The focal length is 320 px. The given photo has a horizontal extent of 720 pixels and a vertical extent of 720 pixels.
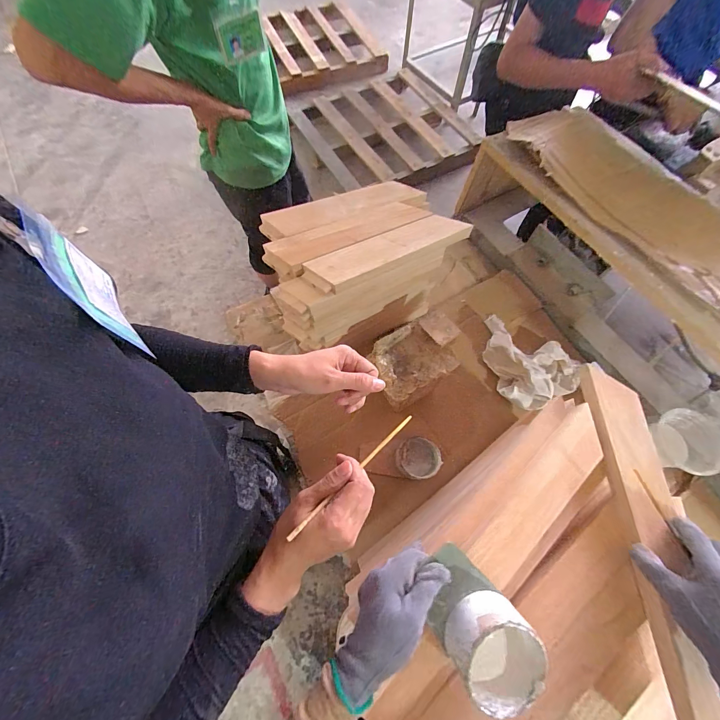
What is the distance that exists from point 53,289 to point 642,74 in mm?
935

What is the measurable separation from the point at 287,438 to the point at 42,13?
0.94 m

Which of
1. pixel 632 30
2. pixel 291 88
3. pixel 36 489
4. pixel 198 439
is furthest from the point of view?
pixel 291 88

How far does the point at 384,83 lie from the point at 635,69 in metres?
1.77

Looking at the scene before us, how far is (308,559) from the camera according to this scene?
32.7 cm

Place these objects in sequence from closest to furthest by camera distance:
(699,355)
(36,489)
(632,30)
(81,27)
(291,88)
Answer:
(36,489) < (699,355) < (81,27) < (632,30) < (291,88)

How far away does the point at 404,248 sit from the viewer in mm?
530

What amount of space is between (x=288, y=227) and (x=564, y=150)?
55.1cm

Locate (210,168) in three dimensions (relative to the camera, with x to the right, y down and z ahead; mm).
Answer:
(-386, -494, 824)

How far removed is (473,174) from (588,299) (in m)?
0.40

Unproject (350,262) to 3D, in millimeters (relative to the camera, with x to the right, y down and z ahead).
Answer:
(-16, -160, 521)

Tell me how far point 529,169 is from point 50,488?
0.84 meters

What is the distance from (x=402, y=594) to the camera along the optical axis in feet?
1.02

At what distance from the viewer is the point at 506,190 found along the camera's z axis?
0.86 meters

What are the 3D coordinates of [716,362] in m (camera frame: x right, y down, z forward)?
(0.595, 0.004, 0.532)

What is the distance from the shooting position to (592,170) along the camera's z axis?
0.61m

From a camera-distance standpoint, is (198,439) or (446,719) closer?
(198,439)

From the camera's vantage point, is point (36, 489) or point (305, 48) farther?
point (305, 48)

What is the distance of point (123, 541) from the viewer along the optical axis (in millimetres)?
187

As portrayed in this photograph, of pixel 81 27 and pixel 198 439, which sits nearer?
pixel 198 439

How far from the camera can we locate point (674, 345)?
4.431 ft

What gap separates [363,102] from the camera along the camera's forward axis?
1810mm

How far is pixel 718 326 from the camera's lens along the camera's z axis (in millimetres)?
516
